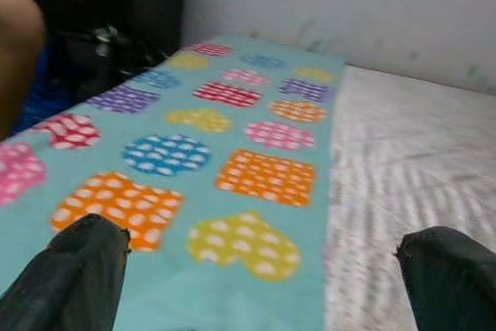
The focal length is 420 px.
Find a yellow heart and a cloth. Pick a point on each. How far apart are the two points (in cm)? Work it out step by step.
Yellow heart: at (244, 236), depth ≈ 48.1 cm
Cloth: at (224, 210), depth ≈ 52.1 cm
Gap in the image plane ≈ 3.9 cm
Depth gap = 52.1 - 48.1 = 4.0 cm
Straight-line distance = sqrt(gap in the image plane^2 + depth gap^2) = sqrt(3.9^2 + 4.0^2) = 5.6 cm
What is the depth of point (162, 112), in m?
0.77
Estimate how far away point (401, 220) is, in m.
0.57
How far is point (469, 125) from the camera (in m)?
0.99
